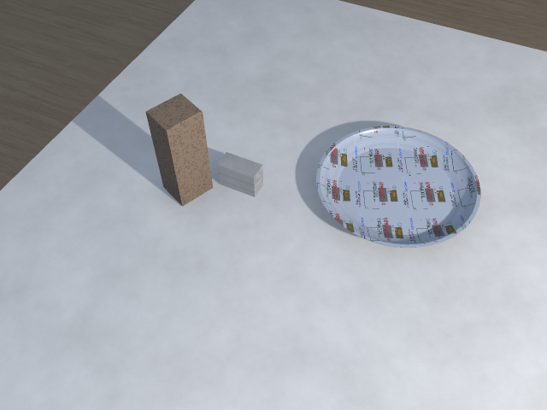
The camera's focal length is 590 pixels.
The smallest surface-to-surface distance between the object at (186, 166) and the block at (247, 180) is 0.9 cm.
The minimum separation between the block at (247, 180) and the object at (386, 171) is 6.0 cm.
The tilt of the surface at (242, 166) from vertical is 90 deg.
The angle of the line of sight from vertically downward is 39 deg.
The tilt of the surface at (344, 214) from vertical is 65 deg.
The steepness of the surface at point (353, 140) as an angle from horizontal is 35 deg.
